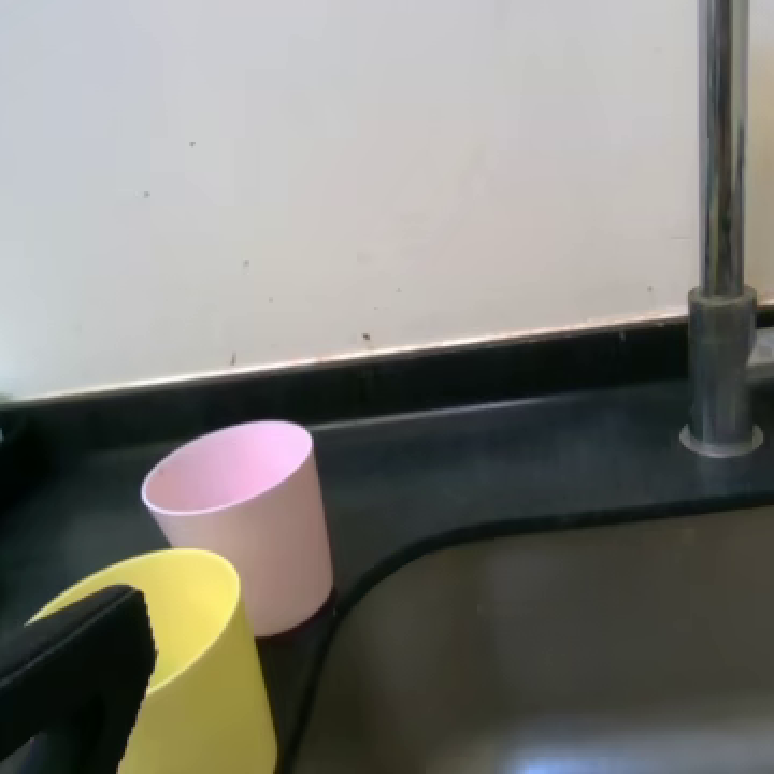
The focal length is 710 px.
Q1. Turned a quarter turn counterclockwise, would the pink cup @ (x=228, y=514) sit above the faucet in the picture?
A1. no

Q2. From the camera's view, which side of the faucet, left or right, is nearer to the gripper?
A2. left

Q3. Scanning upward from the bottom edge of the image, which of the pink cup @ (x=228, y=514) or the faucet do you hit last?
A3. the faucet

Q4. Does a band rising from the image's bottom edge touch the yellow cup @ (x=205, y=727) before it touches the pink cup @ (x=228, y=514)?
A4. yes

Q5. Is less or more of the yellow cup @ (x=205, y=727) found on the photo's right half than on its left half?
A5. less

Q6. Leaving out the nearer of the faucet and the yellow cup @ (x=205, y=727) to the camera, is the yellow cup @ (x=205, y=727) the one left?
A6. no

